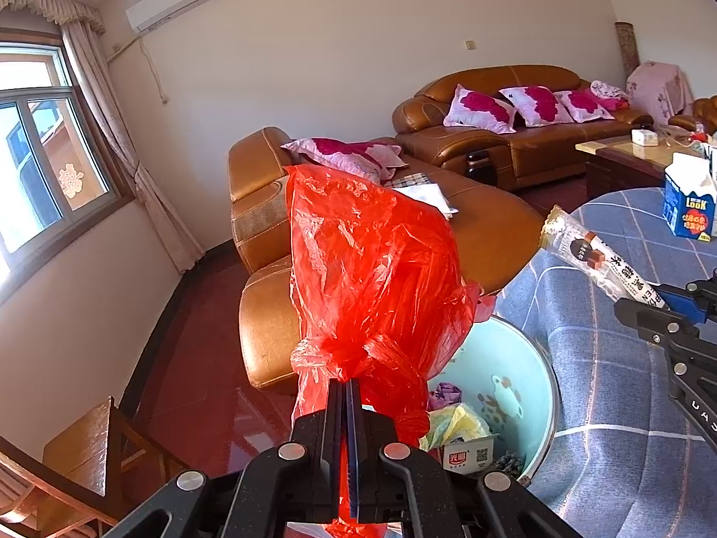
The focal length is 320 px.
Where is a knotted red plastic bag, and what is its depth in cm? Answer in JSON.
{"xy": [372, 283], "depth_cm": 12.7}
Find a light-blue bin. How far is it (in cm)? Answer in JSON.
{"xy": [514, 384], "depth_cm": 29.0}
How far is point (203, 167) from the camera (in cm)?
221.6
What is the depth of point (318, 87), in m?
2.058
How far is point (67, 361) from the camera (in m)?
1.031
